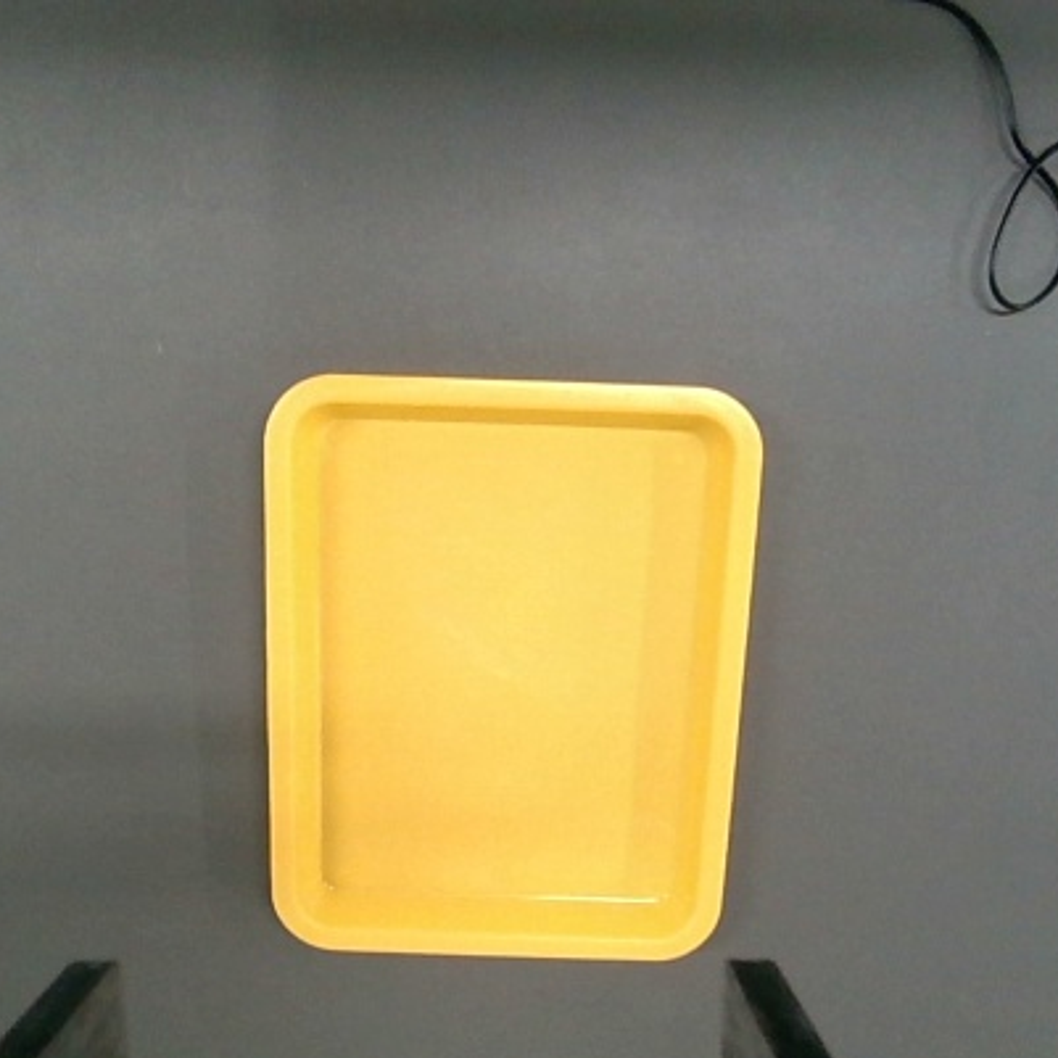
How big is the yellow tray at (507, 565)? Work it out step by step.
True span ≈ 33.3 cm
Opposite edges: (496, 955), (516, 382)
Span in pixels = √((516 − 496)² + (955 − 382)²) = 573 px
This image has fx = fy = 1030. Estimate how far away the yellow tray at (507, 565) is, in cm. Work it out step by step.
Distance = focal length × true span / span in pixels = 1030 × 33.3 / 573 = 59.9 cm
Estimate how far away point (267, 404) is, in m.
0.568
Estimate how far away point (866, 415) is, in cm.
56.1
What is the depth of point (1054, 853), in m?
0.616
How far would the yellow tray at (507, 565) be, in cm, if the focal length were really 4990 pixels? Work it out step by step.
Distance = focal length × true span / span in pixels = 4990 × 33.3 / 573 = 290.0 cm
